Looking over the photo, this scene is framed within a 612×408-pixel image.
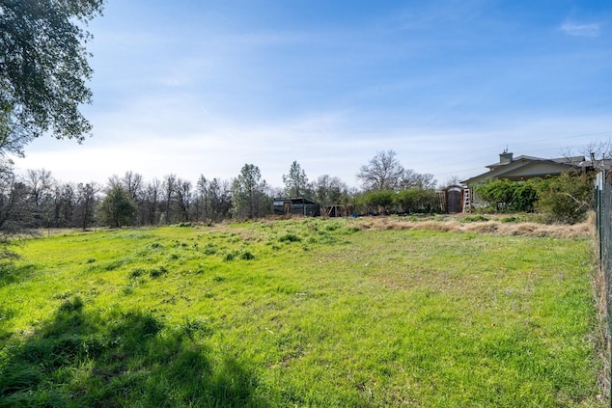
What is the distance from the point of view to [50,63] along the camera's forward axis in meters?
5.23

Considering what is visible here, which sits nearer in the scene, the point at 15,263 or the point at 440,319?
the point at 440,319

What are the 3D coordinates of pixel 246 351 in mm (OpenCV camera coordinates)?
(-707, 1756, 3144)

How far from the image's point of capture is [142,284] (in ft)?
21.4

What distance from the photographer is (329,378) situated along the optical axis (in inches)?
102

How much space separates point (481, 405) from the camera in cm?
214

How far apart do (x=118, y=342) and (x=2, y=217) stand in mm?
11129

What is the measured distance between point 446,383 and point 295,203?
1313 inches

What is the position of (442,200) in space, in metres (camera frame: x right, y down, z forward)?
(12.21, -0.34, 23.63)

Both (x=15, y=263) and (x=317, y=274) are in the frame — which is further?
(x=15, y=263)

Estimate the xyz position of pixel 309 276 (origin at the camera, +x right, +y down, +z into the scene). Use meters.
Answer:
(0.08, 1.71, 6.25)

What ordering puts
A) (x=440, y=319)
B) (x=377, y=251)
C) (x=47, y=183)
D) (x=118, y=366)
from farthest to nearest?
1. (x=47, y=183)
2. (x=377, y=251)
3. (x=440, y=319)
4. (x=118, y=366)

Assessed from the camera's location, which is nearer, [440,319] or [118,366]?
[118,366]

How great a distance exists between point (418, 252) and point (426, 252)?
8.5 inches

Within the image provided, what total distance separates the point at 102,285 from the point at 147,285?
4.64ft

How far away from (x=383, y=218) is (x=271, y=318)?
16.3 metres

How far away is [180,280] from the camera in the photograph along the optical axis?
6660mm

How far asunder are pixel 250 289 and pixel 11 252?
11030 millimetres

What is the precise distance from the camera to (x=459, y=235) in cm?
1076

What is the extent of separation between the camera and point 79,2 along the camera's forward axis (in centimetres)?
521

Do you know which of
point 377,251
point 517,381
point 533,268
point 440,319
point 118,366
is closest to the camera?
point 517,381

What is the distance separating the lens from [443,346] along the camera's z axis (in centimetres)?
297

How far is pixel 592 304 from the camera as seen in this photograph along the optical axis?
12.0ft
